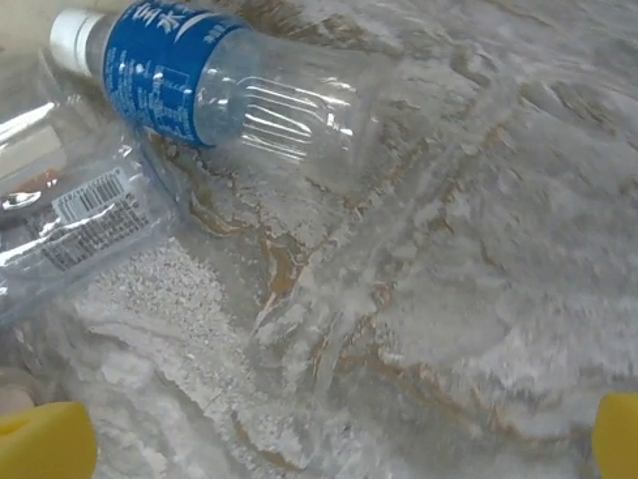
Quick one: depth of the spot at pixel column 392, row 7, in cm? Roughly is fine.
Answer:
28 cm.
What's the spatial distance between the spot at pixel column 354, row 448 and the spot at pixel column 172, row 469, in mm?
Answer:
81 mm.
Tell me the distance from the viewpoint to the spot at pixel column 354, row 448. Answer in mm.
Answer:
225 mm.
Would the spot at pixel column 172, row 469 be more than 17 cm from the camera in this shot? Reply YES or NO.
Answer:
YES.
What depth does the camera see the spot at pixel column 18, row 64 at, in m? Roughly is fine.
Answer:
0.23 m.
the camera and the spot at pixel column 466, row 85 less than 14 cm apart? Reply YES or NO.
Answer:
NO.
